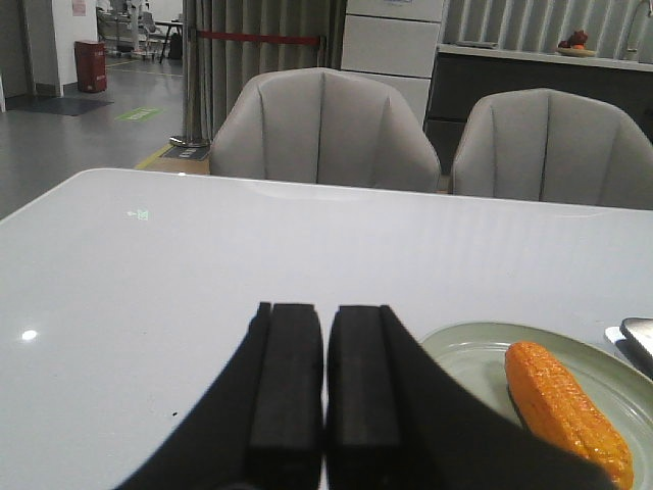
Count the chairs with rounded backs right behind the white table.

There are two chairs right behind the table.

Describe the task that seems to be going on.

The gripper seems to be either picking up a food-like item or placing it at the table's near right.

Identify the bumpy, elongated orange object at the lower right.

It looks like a cob of corn, possibly a toy one.

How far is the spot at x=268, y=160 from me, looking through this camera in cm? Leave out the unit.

110.1

